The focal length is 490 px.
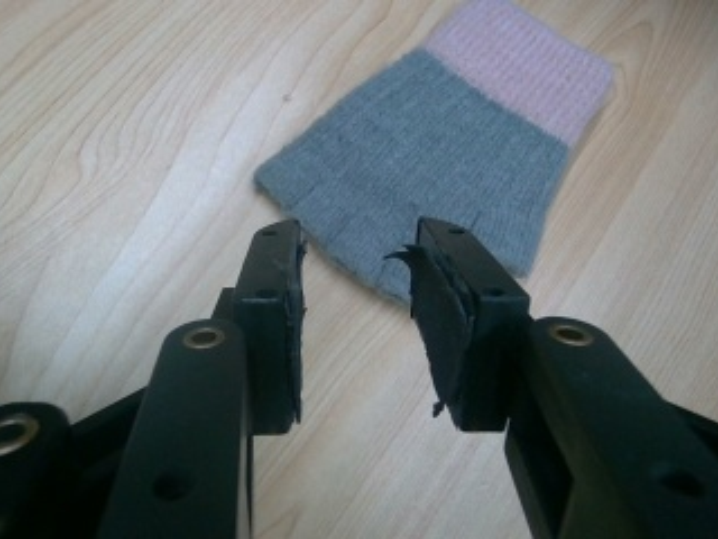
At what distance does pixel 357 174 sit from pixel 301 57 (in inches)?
2.73

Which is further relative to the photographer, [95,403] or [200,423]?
[95,403]

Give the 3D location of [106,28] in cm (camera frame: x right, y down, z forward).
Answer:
(-11.8, -11.3, 21.7)

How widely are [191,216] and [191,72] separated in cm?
7.2

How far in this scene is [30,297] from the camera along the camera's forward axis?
0.17 metres

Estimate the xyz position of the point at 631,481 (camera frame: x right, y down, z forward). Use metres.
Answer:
(0.028, 0.022, 0.052)

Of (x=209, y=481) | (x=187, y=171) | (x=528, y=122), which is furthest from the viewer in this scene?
(x=528, y=122)

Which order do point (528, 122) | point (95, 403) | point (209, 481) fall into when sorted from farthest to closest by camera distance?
point (528, 122), point (95, 403), point (209, 481)

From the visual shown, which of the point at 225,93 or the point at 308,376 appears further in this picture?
the point at 225,93

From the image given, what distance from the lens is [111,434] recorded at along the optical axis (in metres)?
0.07

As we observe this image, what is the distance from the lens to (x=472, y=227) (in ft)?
0.68

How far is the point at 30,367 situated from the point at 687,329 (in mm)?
264

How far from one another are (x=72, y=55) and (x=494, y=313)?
0.23 metres

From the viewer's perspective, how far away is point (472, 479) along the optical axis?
182 mm

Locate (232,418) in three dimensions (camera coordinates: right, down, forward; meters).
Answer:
(-0.016, 0.019, 0.060)

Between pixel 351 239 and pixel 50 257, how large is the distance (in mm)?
118

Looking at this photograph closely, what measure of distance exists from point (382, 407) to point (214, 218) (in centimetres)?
10.1

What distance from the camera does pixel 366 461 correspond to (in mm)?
178

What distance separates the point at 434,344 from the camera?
0.10 meters

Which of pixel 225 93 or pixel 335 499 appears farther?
pixel 225 93

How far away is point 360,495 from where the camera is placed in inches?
6.85

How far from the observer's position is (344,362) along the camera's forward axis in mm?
188

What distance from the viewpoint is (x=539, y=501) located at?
0.07 meters
